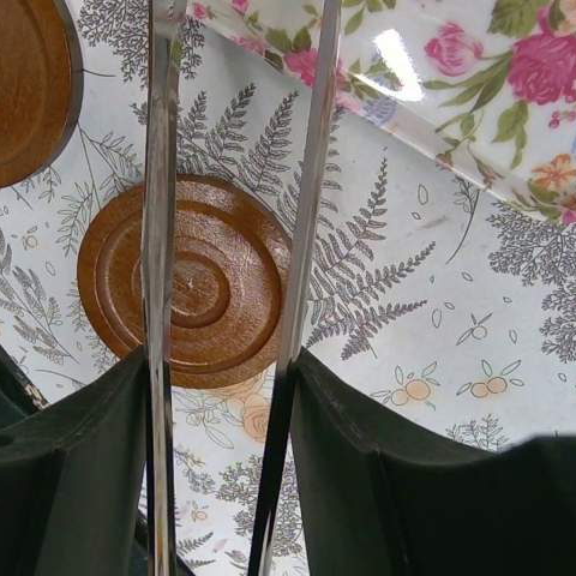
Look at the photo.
1. To get the floral tray at (492, 87) more centred, should the arm rotate the camera a bit right?
yes
2. Turned upside down by a half turn, would the image show the floral tray at (492, 87) in its left half?
yes
